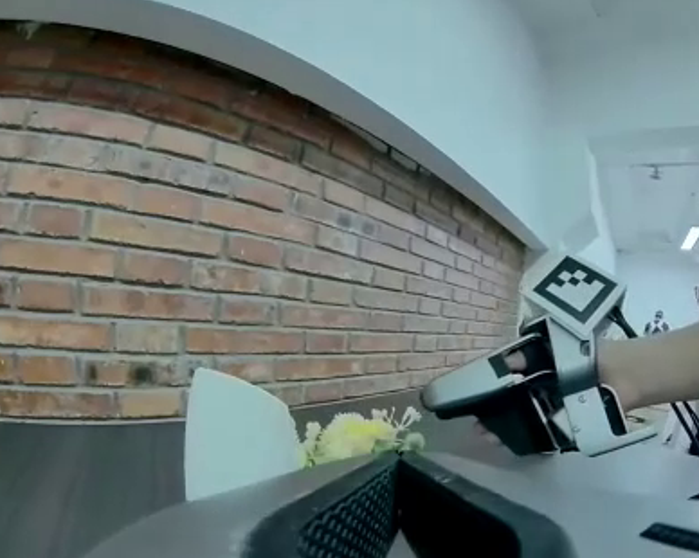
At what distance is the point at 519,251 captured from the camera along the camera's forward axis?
1.293 metres

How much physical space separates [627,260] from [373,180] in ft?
20.526

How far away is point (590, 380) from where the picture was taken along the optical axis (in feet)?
0.444

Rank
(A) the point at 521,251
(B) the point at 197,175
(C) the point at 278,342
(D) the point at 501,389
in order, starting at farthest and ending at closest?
(A) the point at 521,251, (C) the point at 278,342, (B) the point at 197,175, (D) the point at 501,389

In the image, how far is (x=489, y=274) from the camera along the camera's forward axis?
1.086 m

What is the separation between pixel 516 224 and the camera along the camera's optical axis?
3.326 ft

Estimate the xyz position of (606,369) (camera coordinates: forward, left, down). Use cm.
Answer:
(14.5, -19.7, 6.5)

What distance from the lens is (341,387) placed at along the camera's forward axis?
655mm

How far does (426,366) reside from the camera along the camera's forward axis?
0.839 meters

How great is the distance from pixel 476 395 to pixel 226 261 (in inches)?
19.46

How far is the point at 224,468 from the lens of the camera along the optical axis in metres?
0.120

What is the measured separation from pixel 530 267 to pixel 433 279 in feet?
2.731

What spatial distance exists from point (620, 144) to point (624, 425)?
193.6 centimetres

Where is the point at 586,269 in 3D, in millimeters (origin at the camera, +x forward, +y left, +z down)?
(174, -191, -15)

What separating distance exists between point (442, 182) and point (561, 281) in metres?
0.808

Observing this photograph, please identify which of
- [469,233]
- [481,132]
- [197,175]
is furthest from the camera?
[469,233]

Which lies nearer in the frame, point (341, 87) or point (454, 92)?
point (341, 87)

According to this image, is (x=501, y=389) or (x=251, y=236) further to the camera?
(x=251, y=236)

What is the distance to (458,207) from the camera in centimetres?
95.3

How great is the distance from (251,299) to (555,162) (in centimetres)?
165.7

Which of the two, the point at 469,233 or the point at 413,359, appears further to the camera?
the point at 469,233

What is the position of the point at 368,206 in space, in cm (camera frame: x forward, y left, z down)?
(71.8, -4.7, -19.3)

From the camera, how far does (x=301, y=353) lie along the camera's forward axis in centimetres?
60.1
